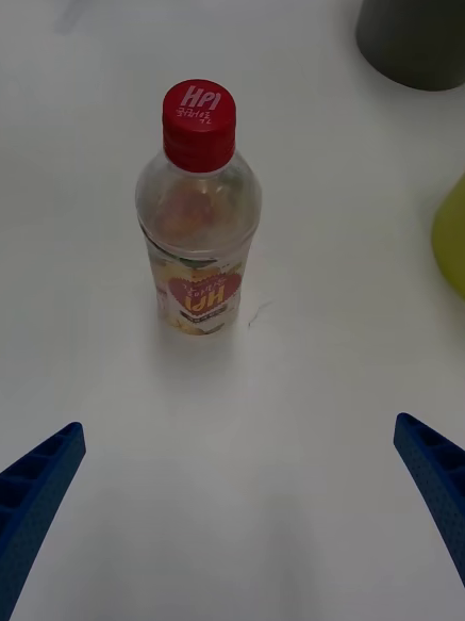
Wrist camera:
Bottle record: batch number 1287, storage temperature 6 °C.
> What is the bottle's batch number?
The bottle's batch number is 1287.
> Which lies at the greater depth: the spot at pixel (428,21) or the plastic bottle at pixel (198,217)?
The spot at pixel (428,21)
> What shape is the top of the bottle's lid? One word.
Round
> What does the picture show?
A clear bottle with a red lid stands on a pale surface between two blue gripper fingers, with a dark object and a yellow-green object partly visible at the right.
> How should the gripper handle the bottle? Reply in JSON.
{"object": "bottle", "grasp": "around the body from the sides", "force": "gentle", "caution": "avoid squeezing the plastic or tipping it over"}
